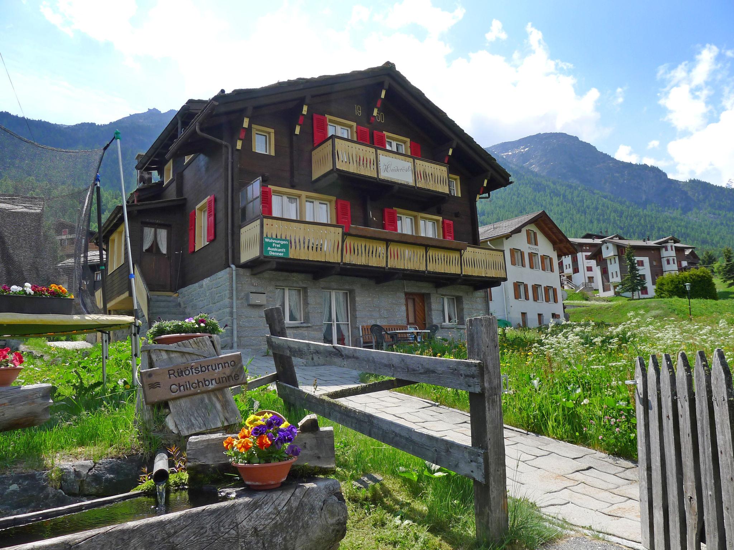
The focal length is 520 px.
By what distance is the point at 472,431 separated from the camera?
3.21 meters

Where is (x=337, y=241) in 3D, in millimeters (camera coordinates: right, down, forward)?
(-875, -1003, 15336)

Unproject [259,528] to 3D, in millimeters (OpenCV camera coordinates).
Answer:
(-526, 1238, 2529)

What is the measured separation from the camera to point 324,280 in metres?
16.1

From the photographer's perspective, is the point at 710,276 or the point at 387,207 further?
the point at 710,276

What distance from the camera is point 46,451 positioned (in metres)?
4.21

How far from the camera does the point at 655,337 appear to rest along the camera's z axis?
34.6 ft

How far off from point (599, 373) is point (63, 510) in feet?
21.4

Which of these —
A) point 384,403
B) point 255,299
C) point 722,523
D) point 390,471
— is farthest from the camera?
point 255,299

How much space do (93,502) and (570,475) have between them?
403 cm

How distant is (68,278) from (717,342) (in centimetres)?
1013

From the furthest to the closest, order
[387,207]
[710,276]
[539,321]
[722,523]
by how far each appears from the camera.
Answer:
[710,276]
[539,321]
[387,207]
[722,523]

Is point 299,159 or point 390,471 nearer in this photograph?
point 390,471

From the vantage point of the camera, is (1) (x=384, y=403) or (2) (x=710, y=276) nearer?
(1) (x=384, y=403)

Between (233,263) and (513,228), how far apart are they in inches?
875

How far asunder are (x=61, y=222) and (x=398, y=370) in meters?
4.87

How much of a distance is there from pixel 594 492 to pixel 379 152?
555 inches

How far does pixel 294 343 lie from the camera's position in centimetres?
511

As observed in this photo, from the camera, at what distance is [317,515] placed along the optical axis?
2.74m

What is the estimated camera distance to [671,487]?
9.64ft

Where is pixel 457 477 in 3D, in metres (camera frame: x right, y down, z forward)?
(0.70, 1.57, 4.00)

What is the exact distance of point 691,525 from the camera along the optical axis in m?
2.76

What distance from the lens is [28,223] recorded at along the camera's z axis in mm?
5832
